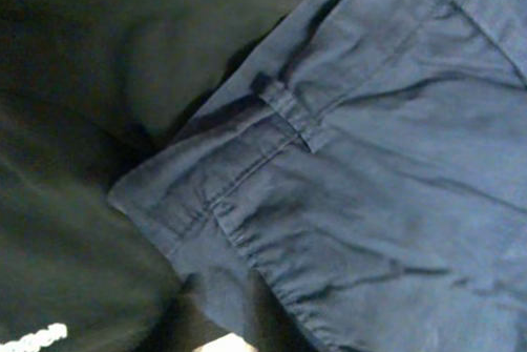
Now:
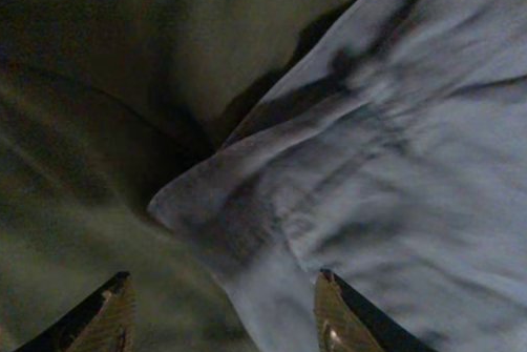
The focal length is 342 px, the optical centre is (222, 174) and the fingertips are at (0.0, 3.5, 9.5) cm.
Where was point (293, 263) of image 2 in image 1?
[222, 236]
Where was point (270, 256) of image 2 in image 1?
[202, 230]
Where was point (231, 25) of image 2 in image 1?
[172, 55]
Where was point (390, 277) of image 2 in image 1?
[294, 244]
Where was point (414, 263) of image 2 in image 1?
[314, 233]
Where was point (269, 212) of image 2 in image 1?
[201, 197]
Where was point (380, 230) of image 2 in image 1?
[287, 209]
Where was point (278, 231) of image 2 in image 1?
[208, 211]
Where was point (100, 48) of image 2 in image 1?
[67, 75]
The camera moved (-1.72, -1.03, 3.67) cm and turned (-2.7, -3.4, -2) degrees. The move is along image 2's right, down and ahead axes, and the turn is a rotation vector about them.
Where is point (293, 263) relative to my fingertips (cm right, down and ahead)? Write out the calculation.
Match in image 1: (222, 236)
Lens distortion: small
Without the rotation = (222, 236) rotated by (2.7, 3.4, 2) degrees = (240, 220)
Disparity in x = 240 − 293 = -53 px
Pixels from centre = 240 − 222 = 18 px
Depth = (focal length × move right − pixels from centre × move ahead) / disparity = (342 × (-1.72) − 18 × 3.67) / (-53) = (-588.24 − 66.06) / (-53) = -654.3 / (-53) = 12.3 cm
Right of the camera = (x − centre x) × depth / focal length = (293 − 222) × 12.3 / 342 = 2.6 cm
Down from the camera = (y − centre y) × depth / focal length = (263 − 174) × 12.3 / 342 = 3.2 cm
From the fingertips = (right, down, depth) − fingertips = (2.6, 3.2, 12.3) − (0.0, 3.5, 9.5) = (2.6, -0.3, 2.8) cm
Between the fingers? no
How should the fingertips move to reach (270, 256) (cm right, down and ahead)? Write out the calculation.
Match in image 1: (202, 230)
Lens distortion: small
Without the rotation = (202, 230) rotated by (2.7, 3.4, 2) degrees = (221, 213)
Disparity in x = 221 − 270 = -49 px
Pixels from centre = 221 − 222 = -1 px
Depth = (focal length × move right − pixels from centre × move ahead) / disparity = (342 × (-1.72) − (-1) × 3.67) / (-49) = (-588.24 − (-3.67)) / (-49) = -584.57 / (-49) = 11.9 cm
Right of the camera = (x − centre x) × depth / focal length = (270 − 222) × 11.9 / 342 = 1.7 cm
Down from the camera = (y − centre y) × depth / focal length = (256 − 174) × 11.9 / 342 = 2.9 cm
From the fingertips = (right, down, depth) − fingertips = (1.7, 2.9, 11.9) − (0.0, 3.5, 9.5) = (1.7, -0.6, 2.4) cm
Between the fingers? no
